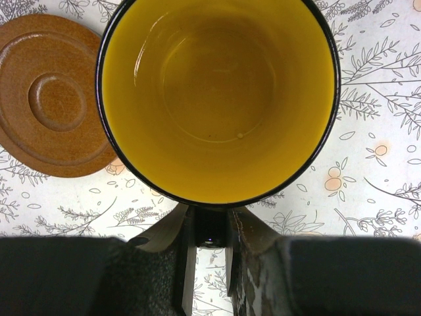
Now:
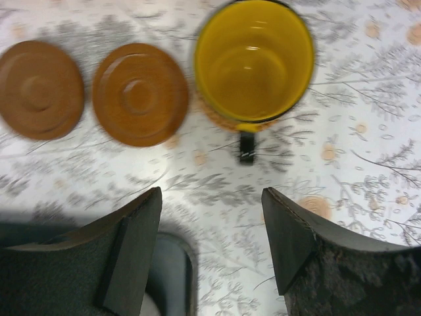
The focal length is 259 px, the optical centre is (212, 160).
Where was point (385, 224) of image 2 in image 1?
hidden
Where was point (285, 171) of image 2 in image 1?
[274, 204]
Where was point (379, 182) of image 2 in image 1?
[395, 217]
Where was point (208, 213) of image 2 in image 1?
hidden
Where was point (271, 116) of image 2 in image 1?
[258, 193]
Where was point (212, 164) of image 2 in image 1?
hidden
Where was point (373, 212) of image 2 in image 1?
hidden
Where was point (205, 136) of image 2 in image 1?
hidden
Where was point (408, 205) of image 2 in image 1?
out of view
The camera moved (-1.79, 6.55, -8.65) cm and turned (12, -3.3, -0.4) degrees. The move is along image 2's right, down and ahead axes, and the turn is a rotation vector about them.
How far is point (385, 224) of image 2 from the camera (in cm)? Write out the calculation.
Same point in image 1: hidden, so can't triangulate
Estimated depth ≈ 27.5 cm
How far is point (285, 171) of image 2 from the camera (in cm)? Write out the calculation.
Same point in image 1: (274, 204)
Lens distortion: small
With the camera's turn undone = (274, 204) rotated by (-12, 3.3, 0.4) degrees = (294, 265)
Disparity in y = 265 - 171 = 94 px
Pixels from centre = 265 - 160 = 105 px
Depth = (focal length × move down - pixels from centre × move ahead) / disparity = (259 × 6.55 - 105 × (-8.65)) / 94 = (1696.45 - (-908.25)) / 94 = 2604.7 / 94 = 27.7 cm
